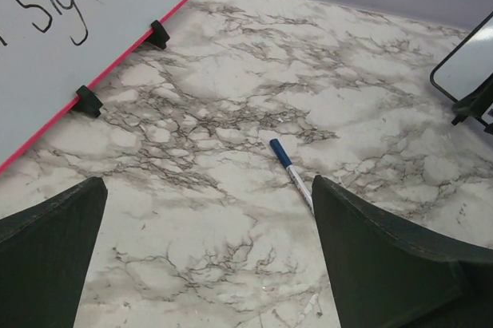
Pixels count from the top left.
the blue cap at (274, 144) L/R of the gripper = right
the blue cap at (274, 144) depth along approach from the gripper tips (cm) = 20.9
